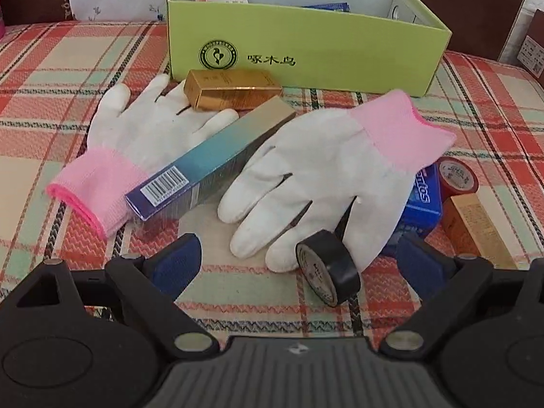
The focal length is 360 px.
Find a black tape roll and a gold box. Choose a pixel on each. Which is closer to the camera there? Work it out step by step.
Black tape roll: pixel (327, 272), depth ~ 19.3 cm
Gold box: pixel (230, 89), depth ~ 29.4 cm
Depths: 19.3 < 29.4
Closer: black tape roll
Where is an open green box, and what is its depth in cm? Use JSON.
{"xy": [306, 50], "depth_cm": 33.1}
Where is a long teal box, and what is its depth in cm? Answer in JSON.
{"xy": [211, 156], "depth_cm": 23.2}
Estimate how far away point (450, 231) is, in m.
0.262
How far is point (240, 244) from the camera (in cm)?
22.3
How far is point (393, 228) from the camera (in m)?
0.197
